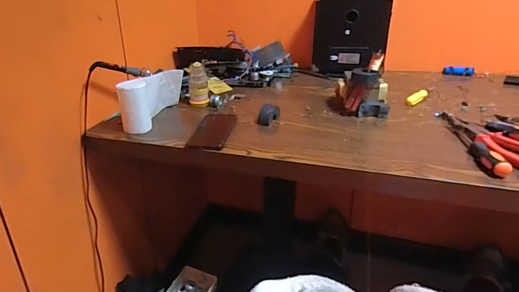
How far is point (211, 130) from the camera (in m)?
0.740
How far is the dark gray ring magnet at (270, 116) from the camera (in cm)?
77.6
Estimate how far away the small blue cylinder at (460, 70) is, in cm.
101.1
